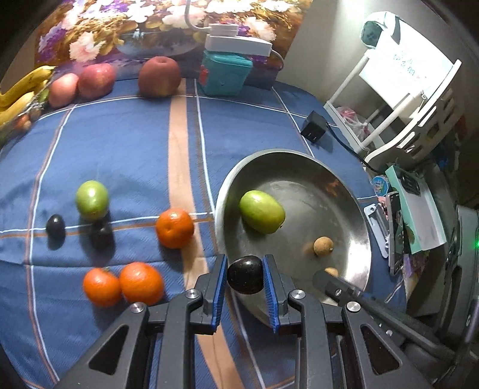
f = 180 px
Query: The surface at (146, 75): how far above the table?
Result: 0.043 meters
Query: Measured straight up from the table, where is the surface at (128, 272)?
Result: 0.027 meters
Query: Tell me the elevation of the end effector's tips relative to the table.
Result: 0.053 meters
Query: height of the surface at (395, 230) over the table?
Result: 0.044 meters
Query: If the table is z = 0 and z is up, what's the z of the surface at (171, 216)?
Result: 0.026 meters
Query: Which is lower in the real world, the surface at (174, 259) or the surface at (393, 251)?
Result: the surface at (174, 259)
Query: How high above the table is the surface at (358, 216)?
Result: 0.027 meters
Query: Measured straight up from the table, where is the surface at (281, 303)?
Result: 0.106 meters
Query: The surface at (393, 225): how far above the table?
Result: 0.047 meters
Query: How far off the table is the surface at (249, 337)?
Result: 0.000 meters
